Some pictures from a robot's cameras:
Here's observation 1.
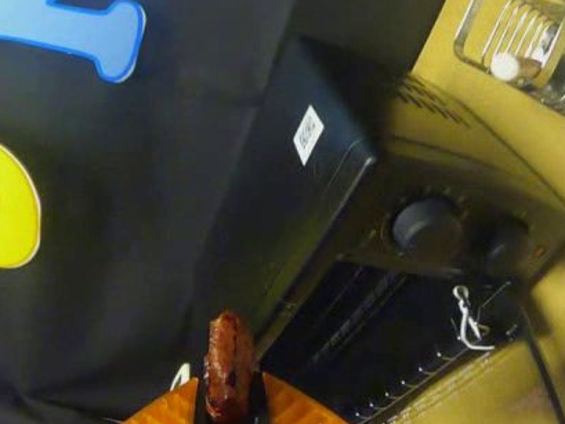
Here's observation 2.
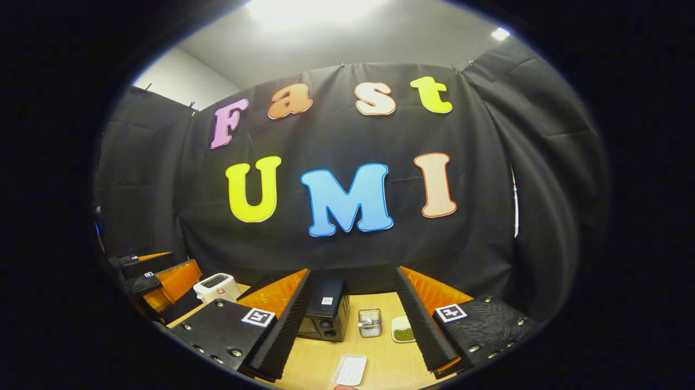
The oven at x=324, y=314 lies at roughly 36 cm from the camera.
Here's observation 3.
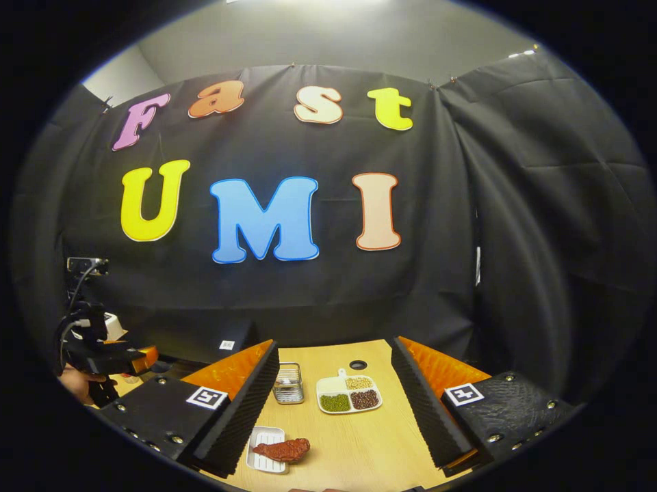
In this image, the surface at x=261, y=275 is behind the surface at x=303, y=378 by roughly 17 cm.
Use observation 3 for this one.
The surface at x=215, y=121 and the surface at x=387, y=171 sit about 67 cm from each other.
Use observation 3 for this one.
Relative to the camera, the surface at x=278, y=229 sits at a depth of 68 cm.
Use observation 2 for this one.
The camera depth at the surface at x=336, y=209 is 69 cm.
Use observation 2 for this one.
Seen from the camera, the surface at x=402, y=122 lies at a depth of 66 cm.
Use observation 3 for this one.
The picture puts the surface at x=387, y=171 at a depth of 72 cm.
